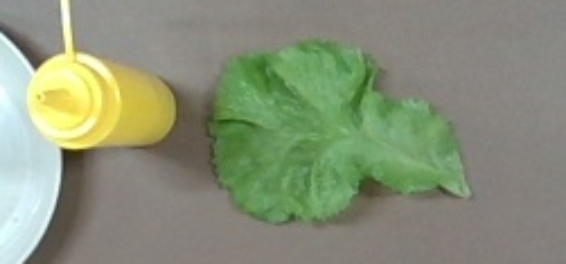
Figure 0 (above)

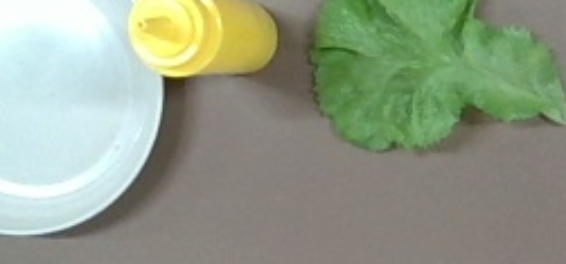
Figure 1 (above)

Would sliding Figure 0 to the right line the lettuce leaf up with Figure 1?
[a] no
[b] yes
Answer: [b] yes
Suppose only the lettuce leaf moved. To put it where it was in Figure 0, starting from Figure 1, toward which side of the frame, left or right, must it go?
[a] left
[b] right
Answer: [a] left
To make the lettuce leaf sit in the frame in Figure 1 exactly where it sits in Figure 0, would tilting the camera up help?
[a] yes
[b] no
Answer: [a] yes
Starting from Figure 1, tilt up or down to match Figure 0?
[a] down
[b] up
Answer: [b] up
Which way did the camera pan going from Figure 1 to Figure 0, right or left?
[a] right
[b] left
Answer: [a] right
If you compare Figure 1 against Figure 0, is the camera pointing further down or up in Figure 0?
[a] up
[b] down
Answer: [a] up
